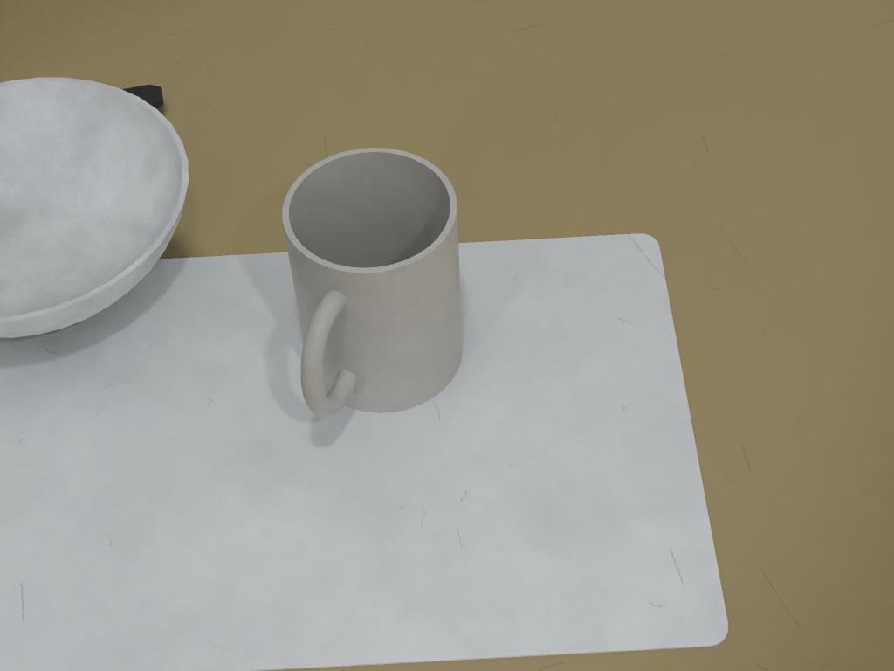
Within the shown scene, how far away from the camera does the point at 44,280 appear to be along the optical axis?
2.577ft

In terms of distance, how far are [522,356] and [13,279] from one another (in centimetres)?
27.3

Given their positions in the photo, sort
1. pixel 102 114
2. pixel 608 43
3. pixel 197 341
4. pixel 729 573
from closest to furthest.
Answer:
pixel 729 573 → pixel 197 341 → pixel 102 114 → pixel 608 43

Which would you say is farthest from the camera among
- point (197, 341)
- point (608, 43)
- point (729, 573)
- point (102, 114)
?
point (608, 43)

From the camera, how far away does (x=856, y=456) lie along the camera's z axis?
2.306 feet

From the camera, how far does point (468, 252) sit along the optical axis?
31.25 inches

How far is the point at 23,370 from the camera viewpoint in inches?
29.60

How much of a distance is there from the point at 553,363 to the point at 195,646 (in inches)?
8.83

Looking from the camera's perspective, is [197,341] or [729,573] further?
[197,341]

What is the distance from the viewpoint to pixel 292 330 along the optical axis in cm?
76.3

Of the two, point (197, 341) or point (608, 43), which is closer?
point (197, 341)

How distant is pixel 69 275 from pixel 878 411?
1.379 ft

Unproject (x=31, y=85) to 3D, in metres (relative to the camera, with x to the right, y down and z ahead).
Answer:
(-0.228, -0.137, 0.814)

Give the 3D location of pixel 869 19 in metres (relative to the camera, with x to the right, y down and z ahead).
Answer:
(0.258, -0.193, 0.907)

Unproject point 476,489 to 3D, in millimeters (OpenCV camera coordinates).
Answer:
(14, 72, 697)

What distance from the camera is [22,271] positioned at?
0.790m

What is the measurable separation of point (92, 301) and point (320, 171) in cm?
12.9

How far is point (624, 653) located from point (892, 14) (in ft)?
1.544

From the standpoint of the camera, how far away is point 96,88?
0.810 metres

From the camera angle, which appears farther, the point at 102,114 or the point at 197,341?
the point at 102,114

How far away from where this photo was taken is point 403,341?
2.258 feet

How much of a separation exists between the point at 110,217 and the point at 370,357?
0.204 m

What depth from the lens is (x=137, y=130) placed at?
80.8cm
